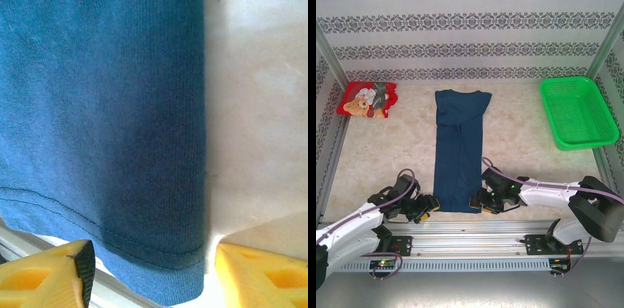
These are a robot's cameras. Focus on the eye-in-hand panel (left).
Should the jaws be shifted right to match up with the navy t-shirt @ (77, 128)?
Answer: no
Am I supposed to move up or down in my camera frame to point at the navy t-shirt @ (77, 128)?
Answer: up
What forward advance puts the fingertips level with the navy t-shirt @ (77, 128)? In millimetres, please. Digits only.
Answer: 11
